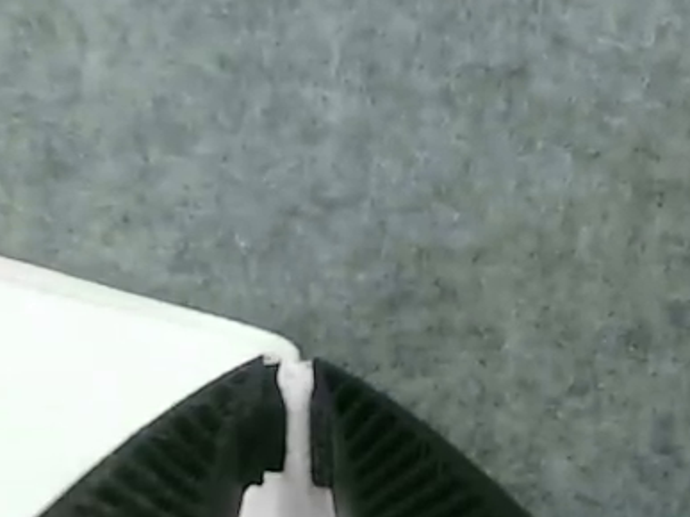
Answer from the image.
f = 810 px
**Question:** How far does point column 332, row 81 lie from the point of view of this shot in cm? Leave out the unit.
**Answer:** 13.2

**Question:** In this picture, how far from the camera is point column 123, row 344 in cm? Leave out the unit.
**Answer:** 12.9

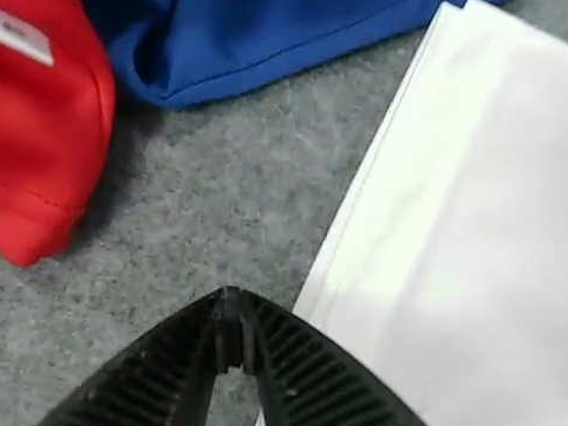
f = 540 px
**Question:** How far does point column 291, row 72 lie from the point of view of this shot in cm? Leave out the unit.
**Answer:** 14.9

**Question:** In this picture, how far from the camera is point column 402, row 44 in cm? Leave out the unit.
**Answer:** 15.4

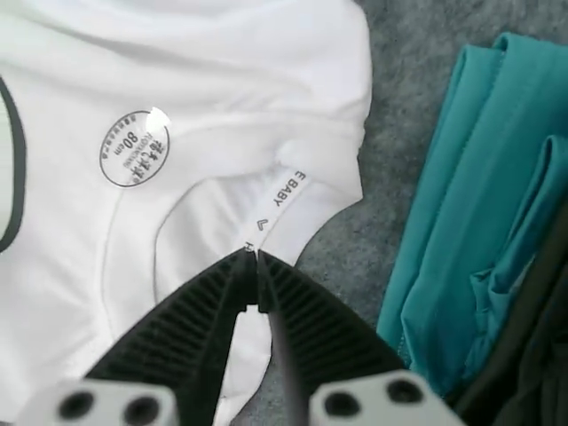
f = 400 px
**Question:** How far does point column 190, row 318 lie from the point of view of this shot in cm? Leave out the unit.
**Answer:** 9.7

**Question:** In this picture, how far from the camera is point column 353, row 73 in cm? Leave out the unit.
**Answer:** 13.1

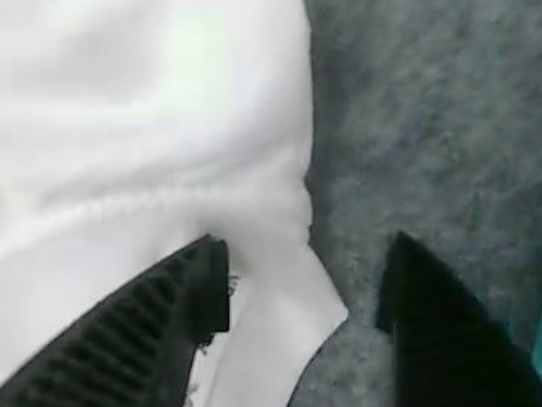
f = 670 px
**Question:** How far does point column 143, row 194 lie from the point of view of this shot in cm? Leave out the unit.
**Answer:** 12.2

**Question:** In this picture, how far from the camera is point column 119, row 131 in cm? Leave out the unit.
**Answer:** 11.8

